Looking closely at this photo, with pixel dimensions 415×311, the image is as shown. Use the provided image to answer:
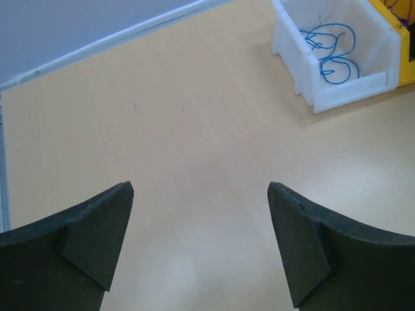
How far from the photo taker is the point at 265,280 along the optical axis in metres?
0.29

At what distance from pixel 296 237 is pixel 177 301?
23.8cm

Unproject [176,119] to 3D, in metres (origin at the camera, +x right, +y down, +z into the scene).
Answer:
(-0.052, -0.062, 0.394)

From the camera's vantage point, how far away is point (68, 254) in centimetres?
8.4

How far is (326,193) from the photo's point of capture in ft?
1.06

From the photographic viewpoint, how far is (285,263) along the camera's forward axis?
0.12 metres

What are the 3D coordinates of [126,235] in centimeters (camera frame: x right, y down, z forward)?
(-10.7, 9.8, 32.7)

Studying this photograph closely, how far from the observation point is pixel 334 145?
1.150ft

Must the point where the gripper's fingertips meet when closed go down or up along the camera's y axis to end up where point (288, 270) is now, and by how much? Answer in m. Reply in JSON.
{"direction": "down", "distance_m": 0.034}

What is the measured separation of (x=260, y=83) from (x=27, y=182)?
0.39 m

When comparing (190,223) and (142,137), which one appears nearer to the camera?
(190,223)

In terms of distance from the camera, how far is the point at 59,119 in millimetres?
420

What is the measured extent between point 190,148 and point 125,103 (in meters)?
0.14

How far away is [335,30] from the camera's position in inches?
16.74

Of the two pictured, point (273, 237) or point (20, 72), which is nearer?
point (273, 237)

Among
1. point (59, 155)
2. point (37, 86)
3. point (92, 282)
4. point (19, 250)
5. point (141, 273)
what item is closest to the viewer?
point (19, 250)

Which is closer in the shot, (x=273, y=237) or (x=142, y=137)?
(x=273, y=237)

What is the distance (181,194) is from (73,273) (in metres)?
0.26

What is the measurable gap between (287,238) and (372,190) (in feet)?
0.87

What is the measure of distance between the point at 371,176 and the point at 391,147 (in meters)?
0.06

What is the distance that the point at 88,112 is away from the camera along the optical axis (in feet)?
1.38

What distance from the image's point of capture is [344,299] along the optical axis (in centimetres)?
7.1

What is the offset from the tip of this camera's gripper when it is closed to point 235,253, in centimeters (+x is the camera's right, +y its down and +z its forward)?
(3.7, 9.7, 15.5)

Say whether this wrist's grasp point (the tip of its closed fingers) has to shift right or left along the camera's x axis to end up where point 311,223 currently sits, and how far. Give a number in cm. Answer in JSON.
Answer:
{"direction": "right", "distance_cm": 4.2}

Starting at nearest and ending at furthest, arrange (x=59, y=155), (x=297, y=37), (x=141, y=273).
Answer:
(x=141, y=273), (x=297, y=37), (x=59, y=155)

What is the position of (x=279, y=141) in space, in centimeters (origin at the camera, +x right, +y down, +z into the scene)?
(10.0, -2.6, 36.1)

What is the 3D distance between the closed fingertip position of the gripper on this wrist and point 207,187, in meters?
0.19
